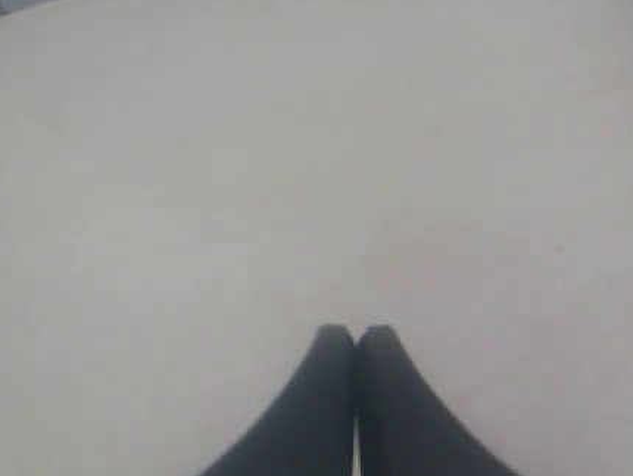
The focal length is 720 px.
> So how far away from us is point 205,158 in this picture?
about 17.9 inches
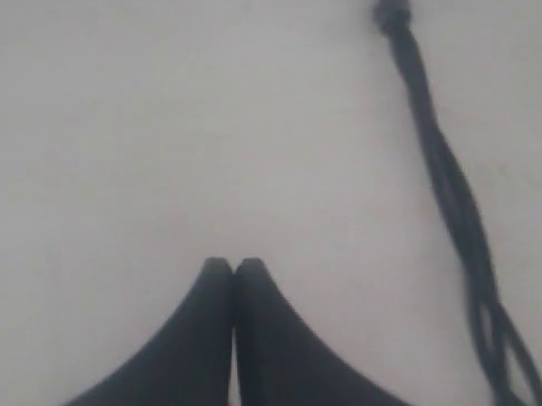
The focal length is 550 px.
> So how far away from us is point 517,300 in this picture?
about 14.1 inches
